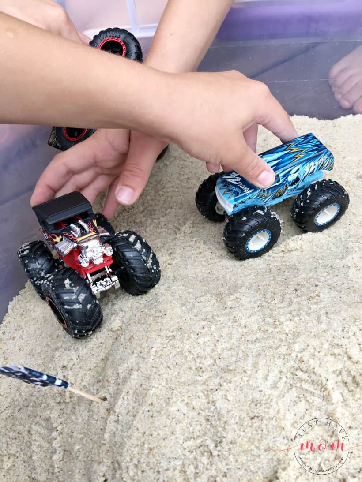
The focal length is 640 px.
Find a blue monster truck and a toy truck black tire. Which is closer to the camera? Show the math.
Blue monster truck: pixel (288, 184), depth ≈ 38.5 cm
Toy truck black tire: pixel (72, 302), depth ≈ 34.4 cm
Depths: 34.4 < 38.5
Closer to the camera: toy truck black tire
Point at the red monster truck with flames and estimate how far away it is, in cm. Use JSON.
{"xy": [84, 261], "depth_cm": 35.5}
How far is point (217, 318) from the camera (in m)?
0.34
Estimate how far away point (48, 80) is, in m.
0.29
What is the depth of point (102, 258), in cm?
35.8
